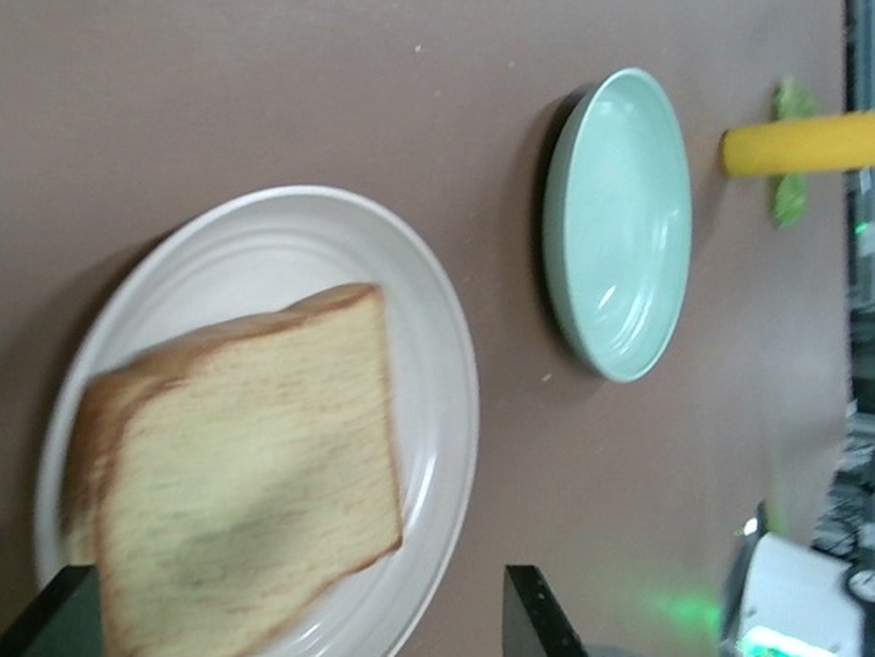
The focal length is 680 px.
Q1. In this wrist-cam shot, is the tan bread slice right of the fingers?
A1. no

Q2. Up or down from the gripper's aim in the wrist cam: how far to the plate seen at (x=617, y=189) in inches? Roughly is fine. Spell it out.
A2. up by five inches

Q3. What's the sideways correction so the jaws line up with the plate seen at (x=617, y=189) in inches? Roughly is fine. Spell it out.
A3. right by eight inches

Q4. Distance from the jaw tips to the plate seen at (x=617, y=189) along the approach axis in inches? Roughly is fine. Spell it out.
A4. thirteen inches

